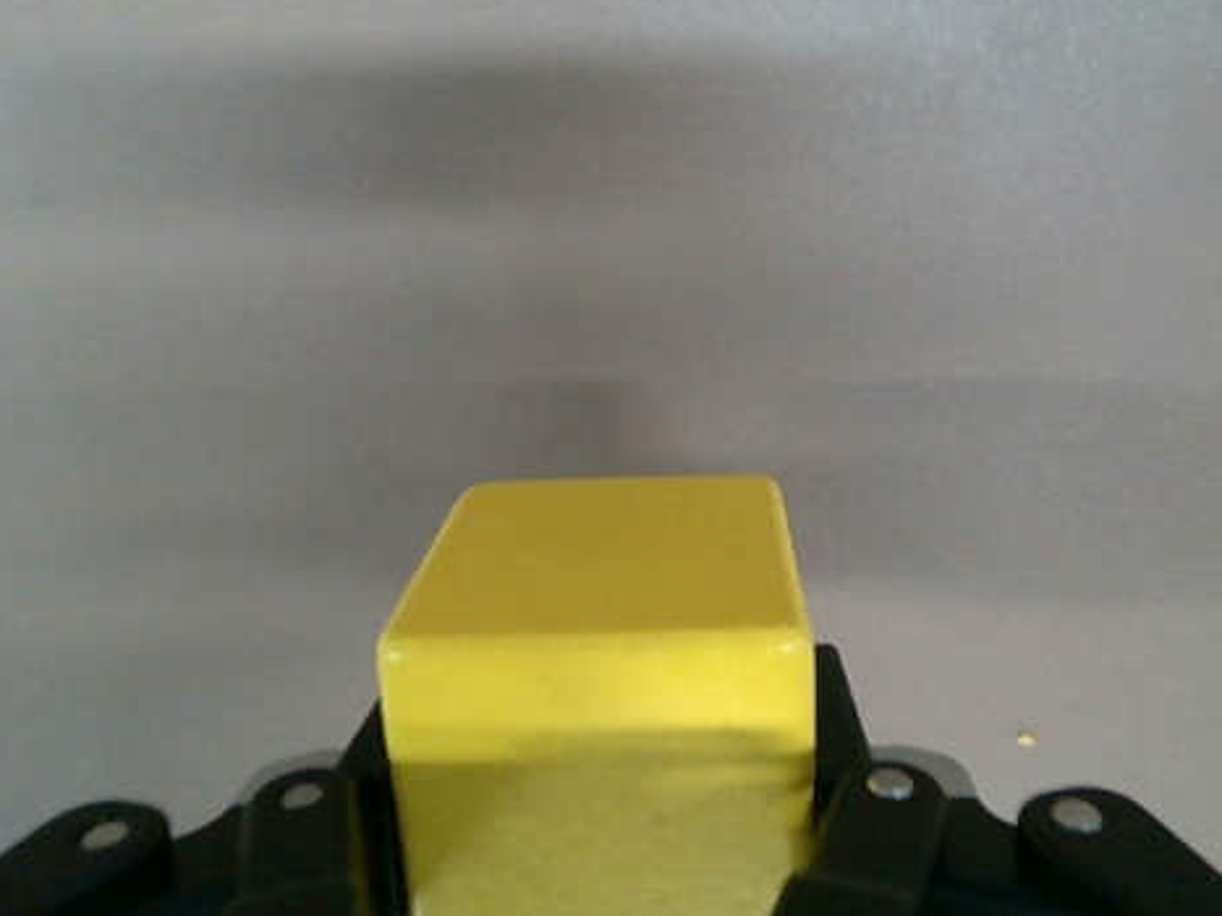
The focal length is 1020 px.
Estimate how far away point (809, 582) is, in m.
0.233
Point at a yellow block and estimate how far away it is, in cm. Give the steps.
Position in the image: (597, 687)
Opposite edges: (383, 711), (812, 711)
Apparent span = 812 - 383 = 429 px
Actual span: about 4.9 cm
Distance = focal length * actual span / apparent span = 1020 * 4.9 / 429 = 11.7 cm
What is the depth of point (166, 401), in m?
0.228
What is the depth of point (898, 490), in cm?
22.7
